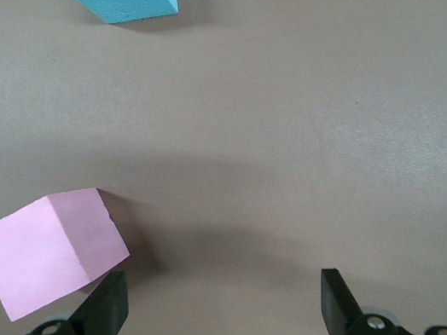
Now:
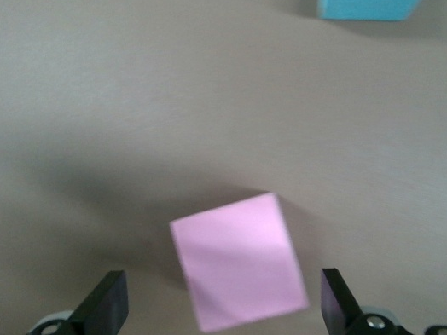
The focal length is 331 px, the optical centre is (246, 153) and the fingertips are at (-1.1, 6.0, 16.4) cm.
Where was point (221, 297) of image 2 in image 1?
[21, 289]
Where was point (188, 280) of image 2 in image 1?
out of view
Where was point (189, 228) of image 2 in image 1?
out of view
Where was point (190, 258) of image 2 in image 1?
out of view
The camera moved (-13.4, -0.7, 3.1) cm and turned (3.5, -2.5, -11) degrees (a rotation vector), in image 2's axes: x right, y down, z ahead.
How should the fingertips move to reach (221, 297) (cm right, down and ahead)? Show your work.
In image 1: (21, 289)
Lens distortion: small
Without the rotation = (21, 289) rotated by (-3.5, 2.5, 11) degrees = (13, 264)
Shift in x = 13 − 221 = -208 px
Pixels from centre = 13 − 246 = -233 px
Depth = (focal length × move right − pixels from centre × move ahead) ÷ shift = (331 × (-13.4) − (-233) × 3.1) ÷ (-208) = (-4435.4 − (-722.3)) ÷ (-208) = -3713.1 ÷ (-208) = 17.9 cm
Right of the camera = (x − centre x) × depth ÷ focal length = (221 − 246) × 17.9 ÷ 331 = -1.4 cm
Down from the camera = (y − centre y) × depth ÷ focal length = (297 − 153) × 17.9 ÷ 331 = 7.8 cm
From the fingertips = (right, down, depth) − fingertips = (-1.4, 7.8, 17.9) − (-1.1, 6.0, 16.4) = (-0.3, 1.8, 1.5) cm
Between the fingers? no
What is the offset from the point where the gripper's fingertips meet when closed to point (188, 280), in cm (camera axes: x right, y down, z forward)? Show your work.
In image 1: out of view, so can't triangulate
Estimated depth ≈ 17.8 cm
Right of the camera = (x − centre x) × depth ÷ focal length = (188 − 246) × 17.8 ÷ 331 = -3.1 cm
Down from the camera = (y − centre y) × depth ÷ focal length = (280 − 153) × 17.8 ÷ 331 = 6.8 cm
From the fingertips = (right, down, depth) − fingertips = (-3.1, 6.8, 17.8) − (-1.1, 6.0, 16.4) = (-2.0, 0.8, 1.4) cm
Between the fingers? maybe
